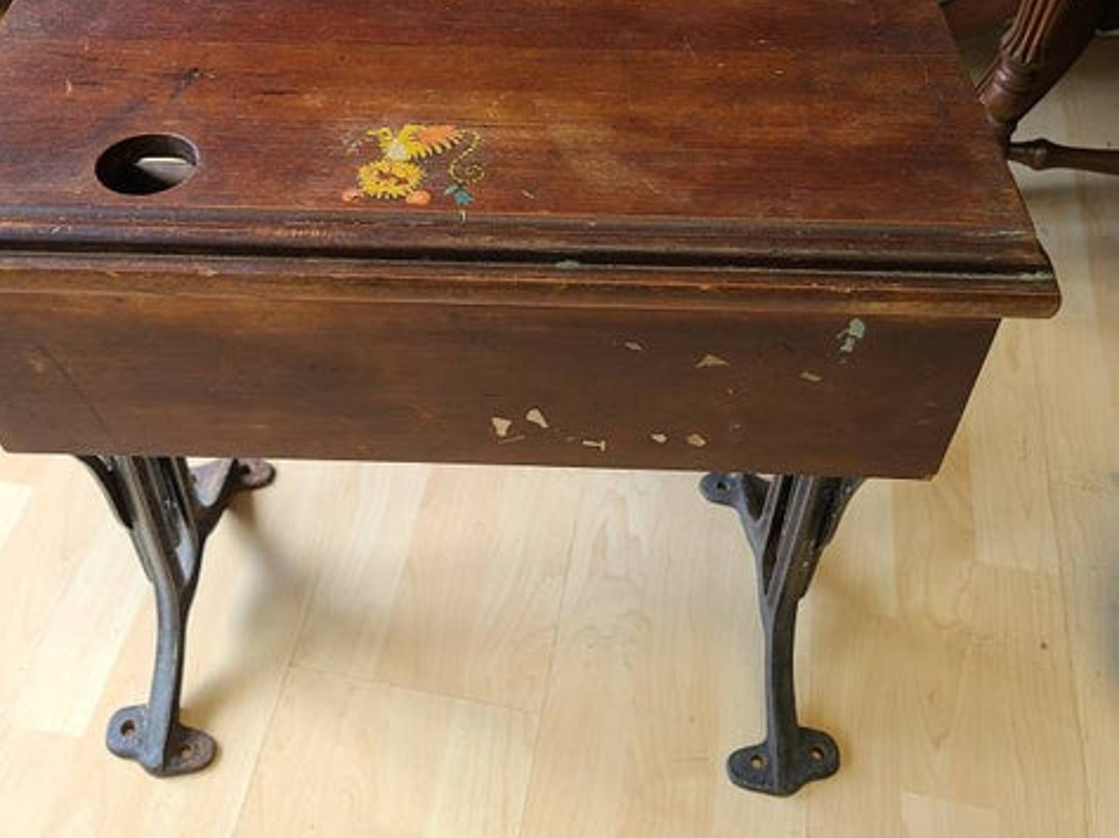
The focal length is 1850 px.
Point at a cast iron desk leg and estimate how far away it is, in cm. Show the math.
Position in the image: (173, 574)
Edge pixels: (159, 773), (173, 459)
Span in pixels = sqrt((173 - 159)^2 + (773 - 459)^2) = 314 px
True span ≈ 21.2 cm
Distance = focal length * true span / span in pixels = 1850 * 21.2 / 314 = 124.9 cm
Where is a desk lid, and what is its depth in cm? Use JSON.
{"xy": [480, 105], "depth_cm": 99.8}
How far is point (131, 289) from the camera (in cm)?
93.2
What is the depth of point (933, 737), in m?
1.275
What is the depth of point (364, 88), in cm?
100.4
